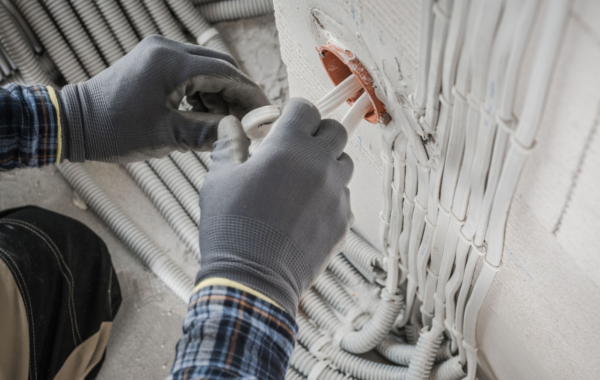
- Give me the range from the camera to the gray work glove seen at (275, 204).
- Approximately 0.512 metres.
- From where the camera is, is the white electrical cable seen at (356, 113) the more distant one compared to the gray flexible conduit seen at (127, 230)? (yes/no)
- No.
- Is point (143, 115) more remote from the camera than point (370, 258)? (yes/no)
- No.
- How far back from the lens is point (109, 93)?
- Approximately 0.594 metres.
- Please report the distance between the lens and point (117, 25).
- Approximately 0.936 metres.
